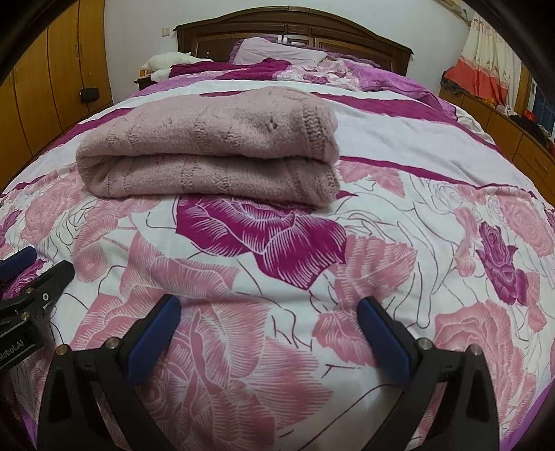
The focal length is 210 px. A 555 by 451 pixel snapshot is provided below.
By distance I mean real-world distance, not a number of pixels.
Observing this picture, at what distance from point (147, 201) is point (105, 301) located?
7.8 centimetres

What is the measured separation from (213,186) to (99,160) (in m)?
0.115

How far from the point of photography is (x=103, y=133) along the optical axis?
0.376 feet

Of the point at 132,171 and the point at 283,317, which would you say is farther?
the point at 132,171

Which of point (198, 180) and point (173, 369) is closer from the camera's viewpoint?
point (173, 369)

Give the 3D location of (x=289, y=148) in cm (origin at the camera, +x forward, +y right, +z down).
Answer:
(11.5, 1.2, -5.1)

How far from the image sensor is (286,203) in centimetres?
13.5

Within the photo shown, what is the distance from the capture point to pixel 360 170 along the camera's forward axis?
0.547 feet

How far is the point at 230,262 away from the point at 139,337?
0.187 feet

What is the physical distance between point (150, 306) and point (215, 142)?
100 mm

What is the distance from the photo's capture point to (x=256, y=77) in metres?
0.552

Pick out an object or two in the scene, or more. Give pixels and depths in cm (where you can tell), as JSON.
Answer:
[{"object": "curtain", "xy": [486, 58]}, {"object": "rose-patterned bedspread", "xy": [263, 236], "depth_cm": 11.5}, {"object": "low wooden cabinet", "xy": [513, 135]}, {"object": "dusty-pink knitted sweater", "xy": [211, 149], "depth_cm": 12.3}]

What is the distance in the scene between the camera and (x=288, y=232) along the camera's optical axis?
11.7cm

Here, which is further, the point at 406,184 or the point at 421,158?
the point at 421,158

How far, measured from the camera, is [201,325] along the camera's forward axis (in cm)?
8.6

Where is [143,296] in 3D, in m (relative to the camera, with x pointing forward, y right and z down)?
(0.089, -0.062, 0.030)

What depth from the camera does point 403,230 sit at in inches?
4.61

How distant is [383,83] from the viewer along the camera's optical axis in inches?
17.95
